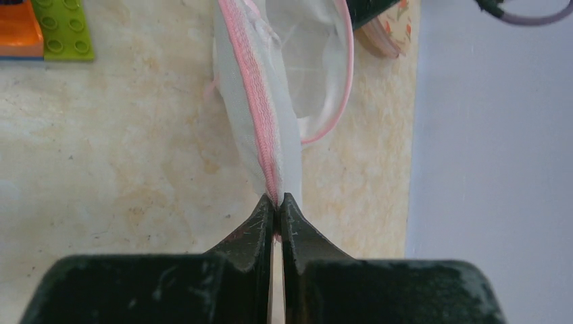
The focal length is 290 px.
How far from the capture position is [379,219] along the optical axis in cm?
51.2

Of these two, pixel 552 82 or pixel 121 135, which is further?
pixel 552 82

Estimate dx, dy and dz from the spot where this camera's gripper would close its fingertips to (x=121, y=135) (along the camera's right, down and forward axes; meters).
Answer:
(-0.139, -0.045, 0.103)

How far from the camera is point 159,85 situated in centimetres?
27.1

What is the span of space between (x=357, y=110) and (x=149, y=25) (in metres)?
0.31

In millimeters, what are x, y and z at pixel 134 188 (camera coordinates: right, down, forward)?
(-136, 22, 259)

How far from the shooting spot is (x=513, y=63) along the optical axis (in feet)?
1.60

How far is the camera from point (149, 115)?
10.46 inches

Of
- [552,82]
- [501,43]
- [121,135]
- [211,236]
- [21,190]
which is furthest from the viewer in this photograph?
[501,43]

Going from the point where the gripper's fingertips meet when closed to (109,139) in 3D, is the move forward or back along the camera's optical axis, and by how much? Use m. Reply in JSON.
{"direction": "forward", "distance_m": 0.097}

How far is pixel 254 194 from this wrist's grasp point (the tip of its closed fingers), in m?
0.20

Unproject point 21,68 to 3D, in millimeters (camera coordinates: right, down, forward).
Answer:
(-192, -69, 209)

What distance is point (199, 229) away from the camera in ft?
0.98

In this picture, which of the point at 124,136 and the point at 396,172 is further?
the point at 396,172

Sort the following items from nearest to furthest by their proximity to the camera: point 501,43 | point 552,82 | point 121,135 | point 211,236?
point 121,135, point 211,236, point 552,82, point 501,43

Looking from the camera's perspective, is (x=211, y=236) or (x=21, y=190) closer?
(x=21, y=190)

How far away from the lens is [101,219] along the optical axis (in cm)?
24.3

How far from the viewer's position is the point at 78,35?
0.727 ft

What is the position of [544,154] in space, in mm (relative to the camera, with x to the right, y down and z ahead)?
(400, -15, 447)

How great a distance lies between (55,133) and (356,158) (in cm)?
37.9

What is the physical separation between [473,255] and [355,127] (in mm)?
311

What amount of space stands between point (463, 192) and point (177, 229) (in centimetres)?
49.2

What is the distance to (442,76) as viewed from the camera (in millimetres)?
570

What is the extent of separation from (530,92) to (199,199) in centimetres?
53.4

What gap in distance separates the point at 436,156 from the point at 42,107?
59.1 centimetres

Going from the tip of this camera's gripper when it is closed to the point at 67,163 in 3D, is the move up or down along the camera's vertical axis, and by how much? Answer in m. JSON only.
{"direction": "up", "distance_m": 0.021}

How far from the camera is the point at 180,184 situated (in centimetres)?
28.5
